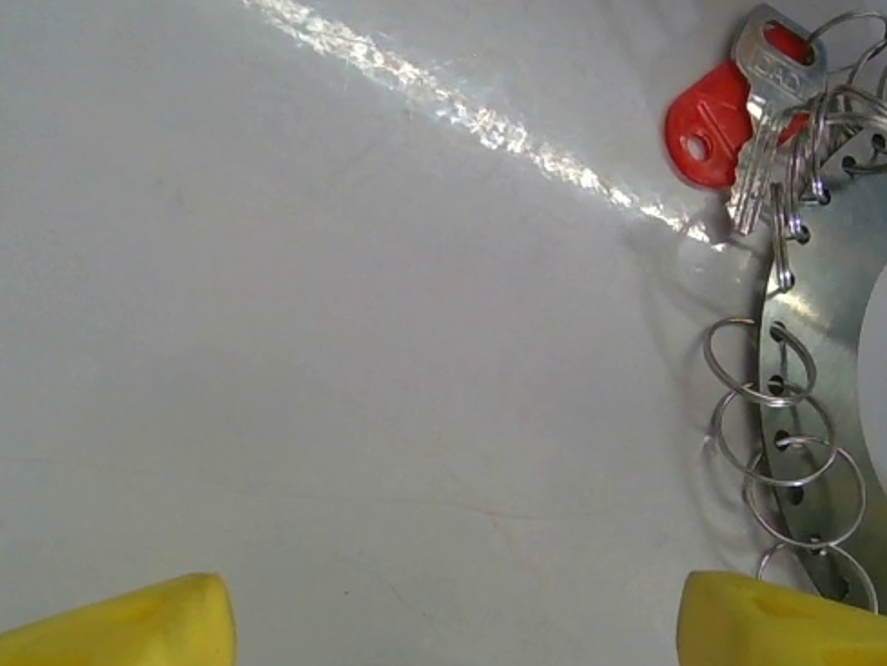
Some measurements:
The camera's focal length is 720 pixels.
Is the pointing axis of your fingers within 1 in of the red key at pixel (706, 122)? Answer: no
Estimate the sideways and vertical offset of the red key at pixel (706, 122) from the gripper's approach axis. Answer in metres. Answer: 0.052 m to the right; 0.049 m up
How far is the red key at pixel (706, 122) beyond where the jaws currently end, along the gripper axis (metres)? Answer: 0.084 m
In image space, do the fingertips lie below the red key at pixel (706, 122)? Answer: yes
